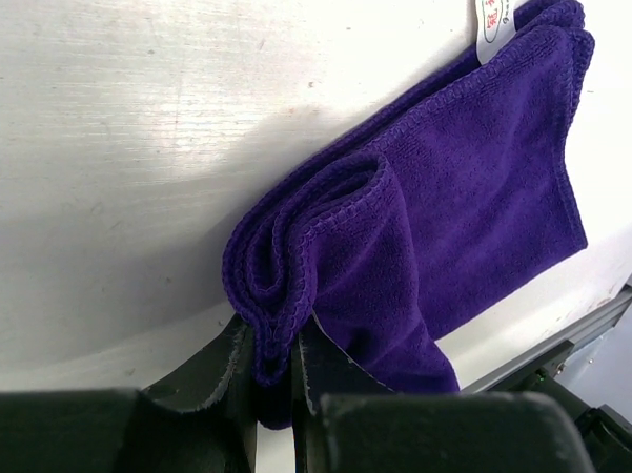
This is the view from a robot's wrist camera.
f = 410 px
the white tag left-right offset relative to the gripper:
8.4 centimetres to the right
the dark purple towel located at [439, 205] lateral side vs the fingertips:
Right
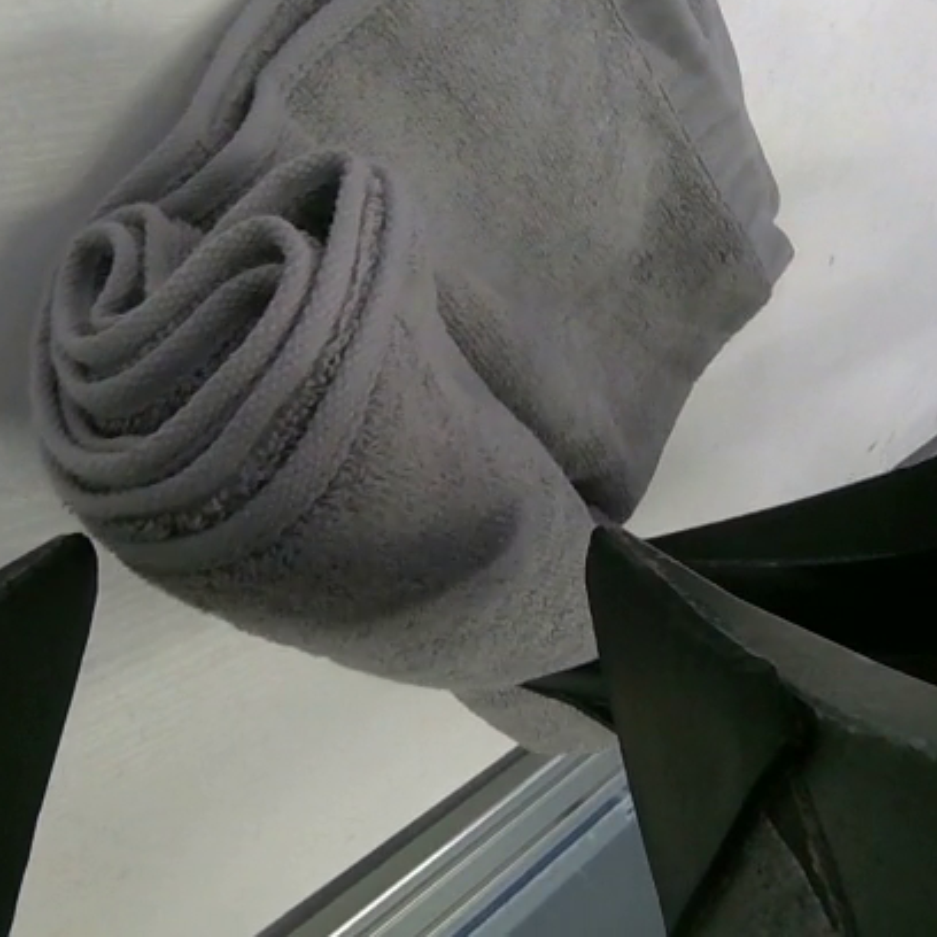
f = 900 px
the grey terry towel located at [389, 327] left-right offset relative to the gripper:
0.8 centimetres to the right
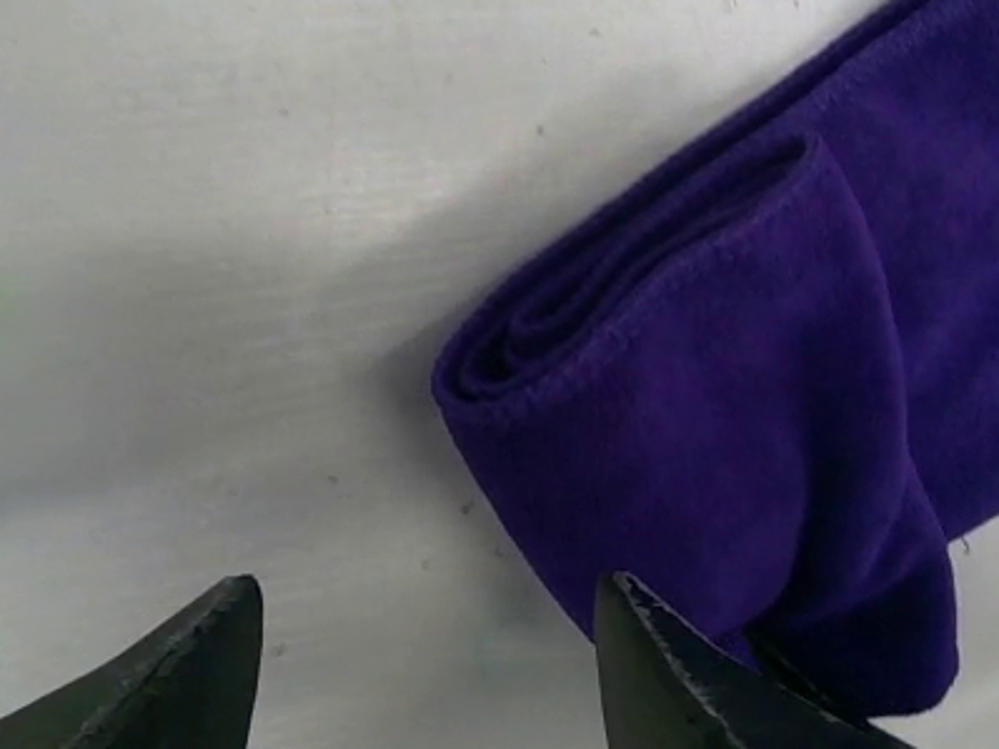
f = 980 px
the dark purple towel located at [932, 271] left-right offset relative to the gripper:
11.4 centimetres to the right
